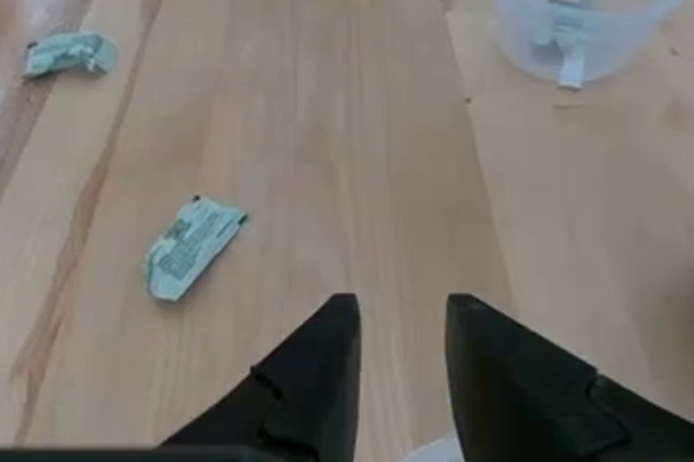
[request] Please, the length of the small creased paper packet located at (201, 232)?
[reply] about 52 mm
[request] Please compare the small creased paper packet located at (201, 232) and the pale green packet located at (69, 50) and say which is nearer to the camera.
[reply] the small creased paper packet
